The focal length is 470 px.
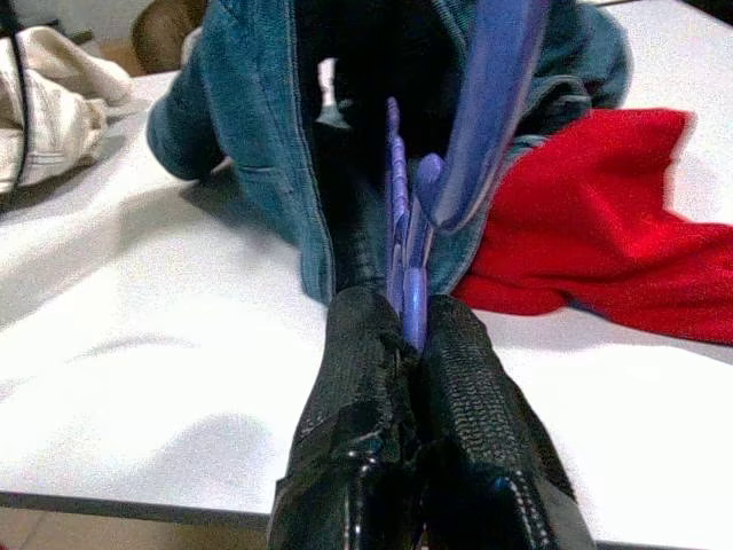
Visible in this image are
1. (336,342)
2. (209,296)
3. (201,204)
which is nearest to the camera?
(336,342)

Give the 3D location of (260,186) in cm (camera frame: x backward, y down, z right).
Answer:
(-25.1, -4.7, -5.8)

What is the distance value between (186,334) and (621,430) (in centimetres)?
21.5

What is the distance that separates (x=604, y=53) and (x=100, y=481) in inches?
12.76

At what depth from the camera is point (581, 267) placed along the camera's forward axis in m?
0.20

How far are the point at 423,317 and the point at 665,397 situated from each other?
0.498 ft

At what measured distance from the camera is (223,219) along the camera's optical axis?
348mm

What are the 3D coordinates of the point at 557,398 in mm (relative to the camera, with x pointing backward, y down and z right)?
(-186, 51, 77)

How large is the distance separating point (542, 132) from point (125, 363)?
0.26 m

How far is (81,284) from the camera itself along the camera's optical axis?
0.32 m

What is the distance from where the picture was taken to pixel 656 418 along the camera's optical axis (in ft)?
0.56

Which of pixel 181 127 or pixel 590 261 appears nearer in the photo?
pixel 590 261

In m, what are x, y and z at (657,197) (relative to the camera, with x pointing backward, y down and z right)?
(-0.219, -0.036, 0.140)

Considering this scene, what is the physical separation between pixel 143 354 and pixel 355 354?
220 millimetres

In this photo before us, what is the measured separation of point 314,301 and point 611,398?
0.493 feet

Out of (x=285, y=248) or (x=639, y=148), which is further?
(x=285, y=248)

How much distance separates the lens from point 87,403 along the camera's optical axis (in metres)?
0.23

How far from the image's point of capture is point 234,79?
8.22 inches

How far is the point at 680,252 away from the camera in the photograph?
192 mm

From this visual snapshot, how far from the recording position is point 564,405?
0.601 ft

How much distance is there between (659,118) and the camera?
7.85 inches

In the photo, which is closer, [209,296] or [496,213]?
[496,213]

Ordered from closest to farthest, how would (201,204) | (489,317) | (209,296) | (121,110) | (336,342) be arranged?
(336,342) → (489,317) → (209,296) → (201,204) → (121,110)
